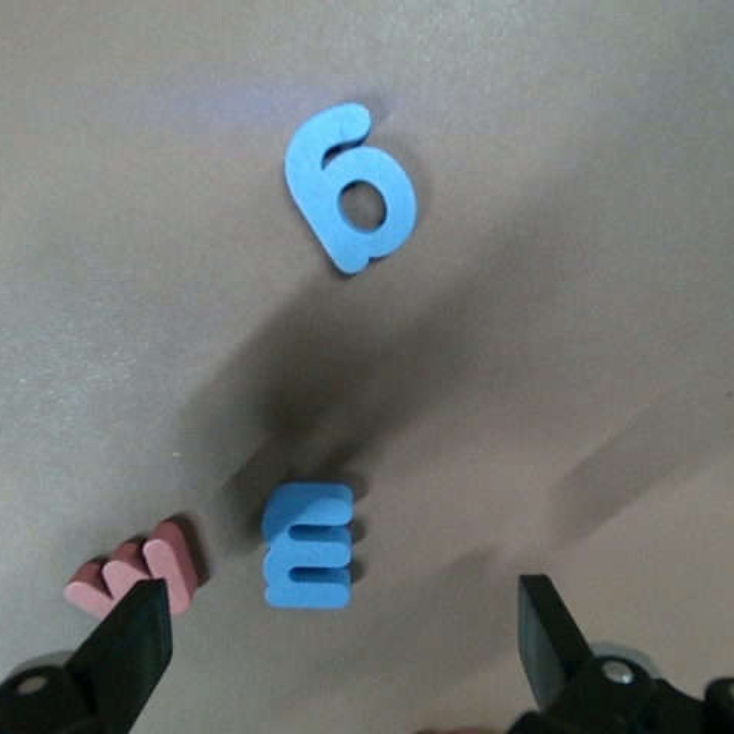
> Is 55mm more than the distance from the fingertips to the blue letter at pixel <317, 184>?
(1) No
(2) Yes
(1)
